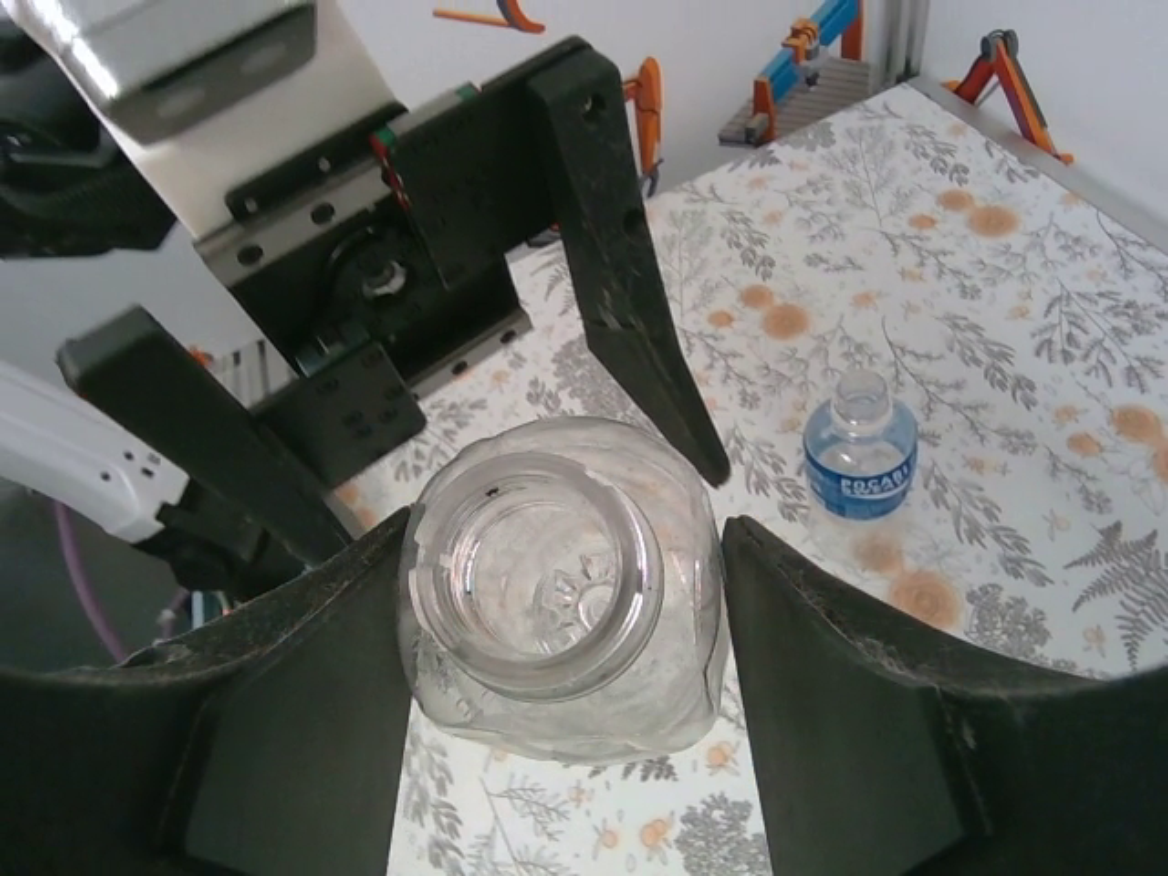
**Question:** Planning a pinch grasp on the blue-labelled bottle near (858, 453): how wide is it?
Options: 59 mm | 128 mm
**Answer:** 59 mm

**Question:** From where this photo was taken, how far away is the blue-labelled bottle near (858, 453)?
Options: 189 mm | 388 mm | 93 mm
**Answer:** 388 mm

